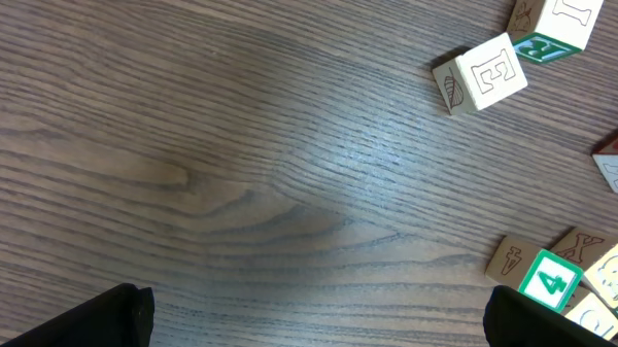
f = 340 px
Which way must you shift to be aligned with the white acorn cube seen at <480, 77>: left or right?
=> Right
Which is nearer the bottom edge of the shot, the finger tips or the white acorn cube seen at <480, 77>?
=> The finger tips
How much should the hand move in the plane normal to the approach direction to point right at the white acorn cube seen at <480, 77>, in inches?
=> Right: 3.6 in / up: 1.9 in
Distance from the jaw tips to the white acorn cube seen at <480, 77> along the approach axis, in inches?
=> 4.3 in
